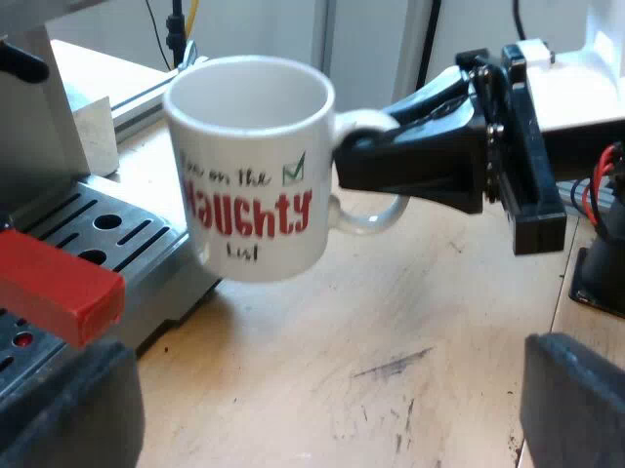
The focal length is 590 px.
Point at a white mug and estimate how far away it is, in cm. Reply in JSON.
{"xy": [253, 166], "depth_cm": 26.1}
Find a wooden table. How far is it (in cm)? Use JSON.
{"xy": [390, 331], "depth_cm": 44.3}
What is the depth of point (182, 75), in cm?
27.6
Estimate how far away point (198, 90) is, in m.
0.288
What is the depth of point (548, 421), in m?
0.107
